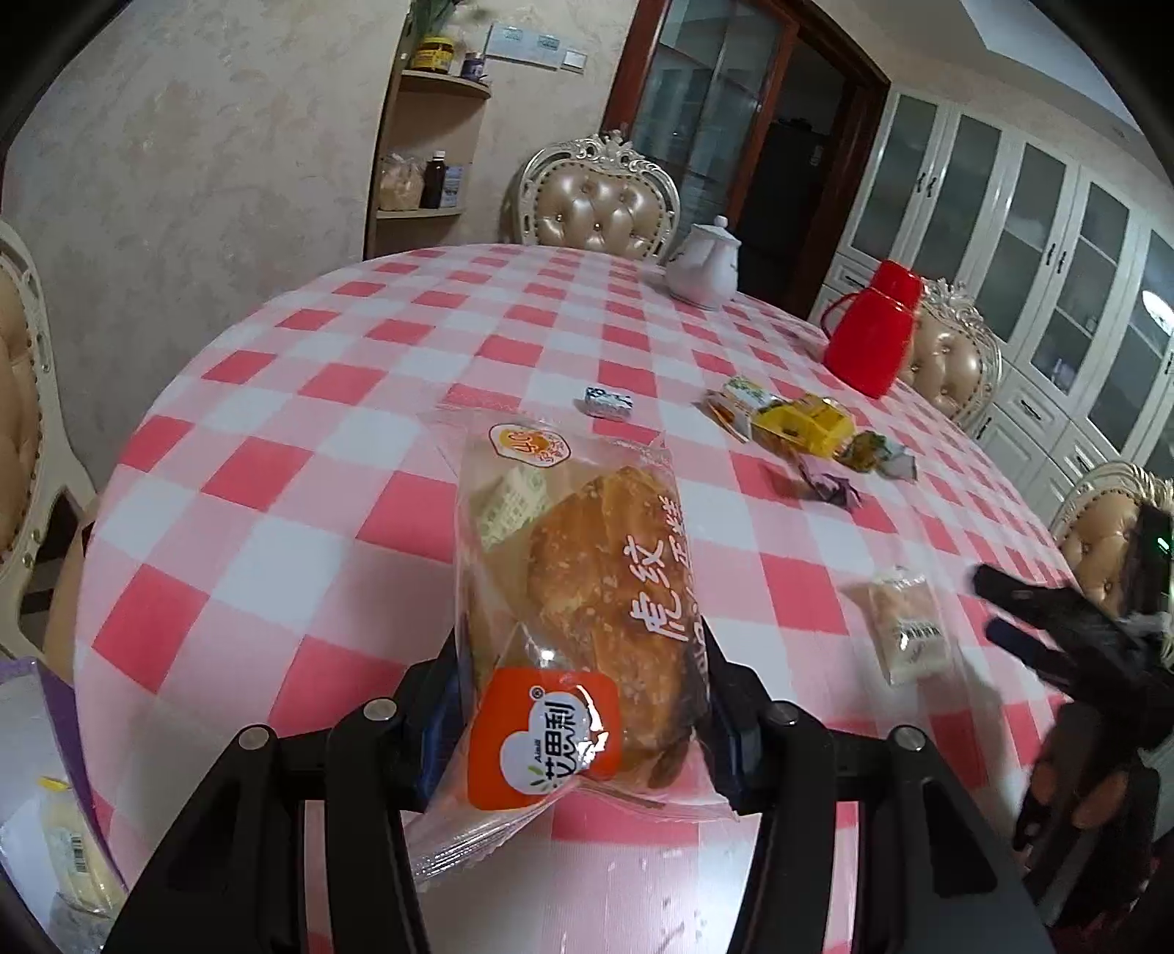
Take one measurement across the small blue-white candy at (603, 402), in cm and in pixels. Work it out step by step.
Physical span ≈ 4.1 cm
Opposite edges: (582, 398), (633, 409)
Span in pixels = sqrt((633 - 582)^2 + (409 - 398)^2) = 52 px
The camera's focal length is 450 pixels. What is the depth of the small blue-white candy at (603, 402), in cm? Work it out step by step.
Depth = focal length * physical span / span in pixels = 450 * 4.1 / 52 = 35.5 cm
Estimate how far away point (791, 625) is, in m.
0.230
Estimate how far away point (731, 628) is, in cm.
22.1
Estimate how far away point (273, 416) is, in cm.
26.0
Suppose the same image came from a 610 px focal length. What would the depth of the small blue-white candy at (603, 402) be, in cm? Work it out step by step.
Depth = focal length * physical span / span in pixels = 610 * 4.1 / 52 = 48.1 cm
